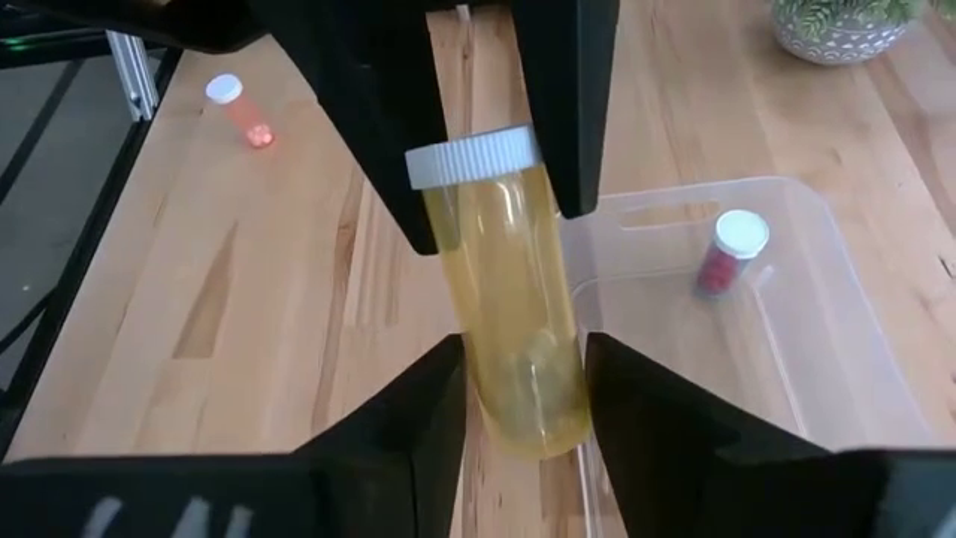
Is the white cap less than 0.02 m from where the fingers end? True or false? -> false
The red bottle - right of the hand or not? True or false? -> true
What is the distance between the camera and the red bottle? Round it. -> 0.26 m
